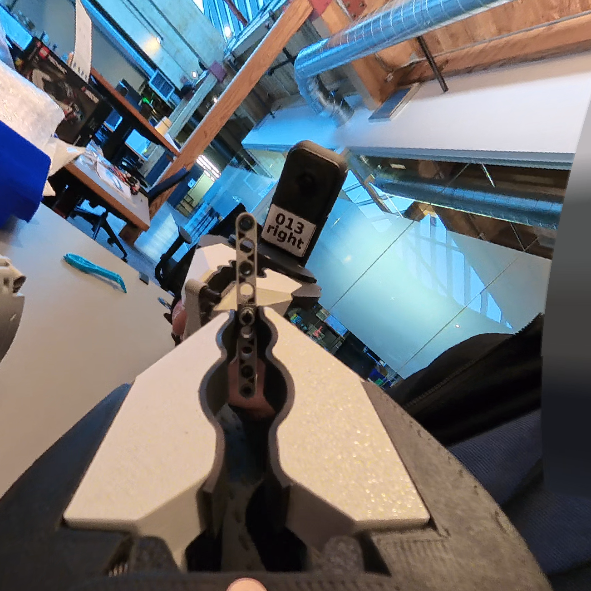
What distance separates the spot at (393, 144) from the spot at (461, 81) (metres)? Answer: 0.65 m.
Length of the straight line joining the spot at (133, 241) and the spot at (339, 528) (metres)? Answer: 4.25 m.
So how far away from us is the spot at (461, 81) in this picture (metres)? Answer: 3.59 m.
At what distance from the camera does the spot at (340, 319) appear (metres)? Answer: 3.03 m.
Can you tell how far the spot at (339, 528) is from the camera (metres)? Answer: 0.06 m.
